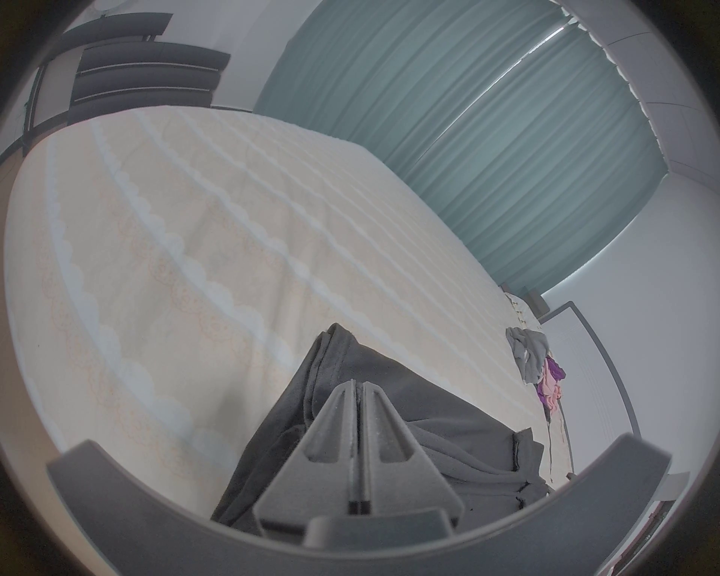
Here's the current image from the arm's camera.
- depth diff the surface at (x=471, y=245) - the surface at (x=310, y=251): 132.9 cm
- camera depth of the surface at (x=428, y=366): 22.5 cm
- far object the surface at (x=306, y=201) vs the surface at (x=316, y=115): the surface at (x=316, y=115)
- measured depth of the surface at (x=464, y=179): 128.1 cm
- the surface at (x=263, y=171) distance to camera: 24.4 cm
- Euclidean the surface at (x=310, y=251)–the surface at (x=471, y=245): 172.1 cm
